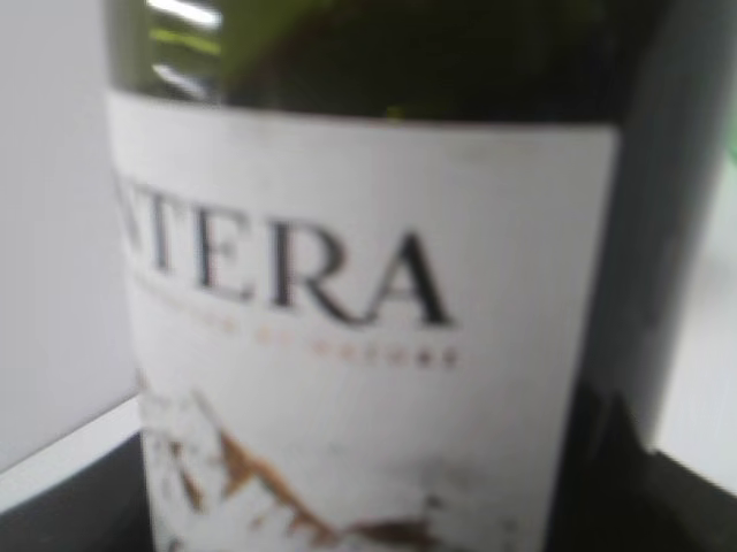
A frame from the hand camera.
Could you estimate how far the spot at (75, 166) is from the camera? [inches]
About 13.0 inches from the camera.

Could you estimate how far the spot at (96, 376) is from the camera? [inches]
About 15.4 inches from the camera.

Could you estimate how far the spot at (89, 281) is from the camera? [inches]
About 14.6 inches from the camera.

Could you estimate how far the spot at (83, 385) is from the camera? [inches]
About 15.2 inches from the camera.

